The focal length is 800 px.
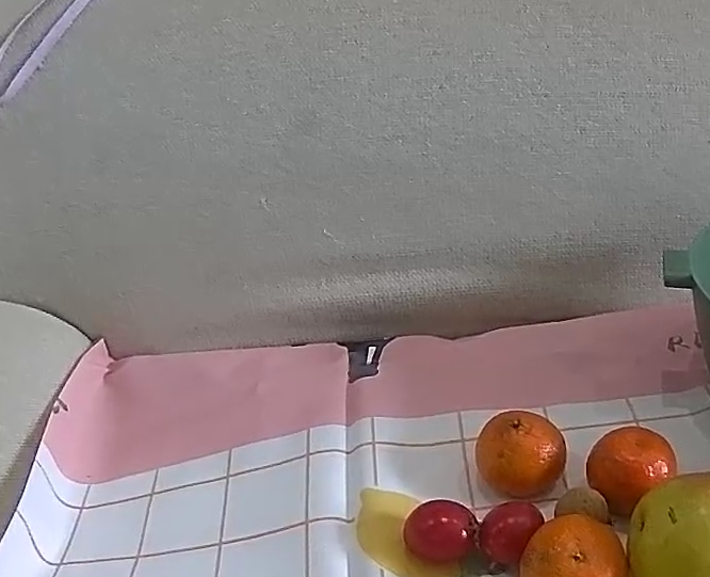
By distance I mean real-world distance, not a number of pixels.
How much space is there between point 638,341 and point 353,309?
0.644 ft

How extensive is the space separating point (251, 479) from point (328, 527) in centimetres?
6.6

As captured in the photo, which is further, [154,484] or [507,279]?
[507,279]

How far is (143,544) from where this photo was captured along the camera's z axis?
16.17 inches

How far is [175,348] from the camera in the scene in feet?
1.913

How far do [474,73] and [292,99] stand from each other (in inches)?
4.80

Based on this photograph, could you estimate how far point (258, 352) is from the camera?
21.77 inches

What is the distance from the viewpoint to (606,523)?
34.5cm

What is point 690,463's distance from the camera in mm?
387

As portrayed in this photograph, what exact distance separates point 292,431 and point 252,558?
90mm

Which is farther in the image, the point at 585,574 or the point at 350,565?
the point at 350,565

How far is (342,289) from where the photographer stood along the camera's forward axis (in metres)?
0.556

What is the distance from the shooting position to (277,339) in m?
0.572

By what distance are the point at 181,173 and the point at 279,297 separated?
0.112 meters

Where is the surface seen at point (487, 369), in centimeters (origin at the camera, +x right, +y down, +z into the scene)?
(8.1, 4.9, 48.2)

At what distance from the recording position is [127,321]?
583 millimetres

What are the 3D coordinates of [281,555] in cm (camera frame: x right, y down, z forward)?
(-3.9, 13.0, 37.9)

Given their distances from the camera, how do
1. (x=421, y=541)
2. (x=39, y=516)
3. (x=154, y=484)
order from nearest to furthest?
(x=421, y=541)
(x=39, y=516)
(x=154, y=484)

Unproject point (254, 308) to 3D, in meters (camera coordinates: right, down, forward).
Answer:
(-0.072, 0.013, 0.566)

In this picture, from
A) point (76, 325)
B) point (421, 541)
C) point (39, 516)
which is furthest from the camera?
point (76, 325)

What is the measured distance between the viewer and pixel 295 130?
1.747 feet

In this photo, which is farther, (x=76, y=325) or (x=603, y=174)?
(x=76, y=325)

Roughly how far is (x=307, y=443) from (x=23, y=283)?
28.1 centimetres
